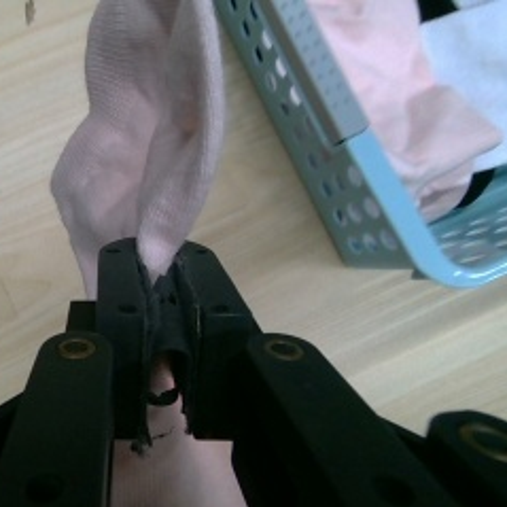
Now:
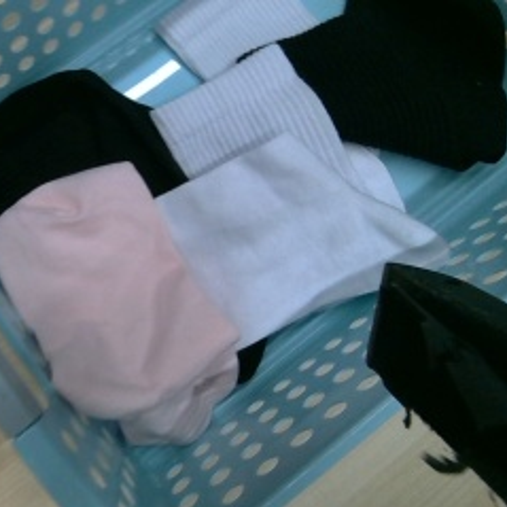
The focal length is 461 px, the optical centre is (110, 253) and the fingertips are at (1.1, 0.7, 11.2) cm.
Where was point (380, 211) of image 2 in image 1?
out of view
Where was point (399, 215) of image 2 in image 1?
out of view
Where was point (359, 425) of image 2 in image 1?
out of view
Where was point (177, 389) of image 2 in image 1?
[437, 173]
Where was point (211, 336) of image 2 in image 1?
[477, 133]
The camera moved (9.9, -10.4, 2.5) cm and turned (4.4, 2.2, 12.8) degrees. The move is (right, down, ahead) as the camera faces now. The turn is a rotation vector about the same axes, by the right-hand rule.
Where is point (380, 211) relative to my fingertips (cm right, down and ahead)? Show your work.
Match in image 1: out of view, so can't triangulate
Depth by eye ~ 20.0 cm
Right of the camera ~ 11.9 cm
Down from the camera ~ -1.9 cm
From the fingertips = (right, down, depth) - fingertips = (11.9, -1.9, 20.0) - (1.1, 0.7, 11.2) = (10.8, -2.6, 8.8) cm
If I closed now, would that point be between the fingertips? no
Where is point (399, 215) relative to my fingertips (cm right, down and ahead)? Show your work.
Match in image 1: out of view, so can't triangulate
Depth by eye ~ 19.8 cm
Right of the camera ~ 12.6 cm
Down from the camera ~ -1.7 cm
From the fingertips = (right, down, depth) - fingertips = (12.6, -1.7, 19.8) - (1.1, 0.7, 11.2) = (11.5, -2.4, 8.6) cm
If I closed now, would that point be between the fingertips? no
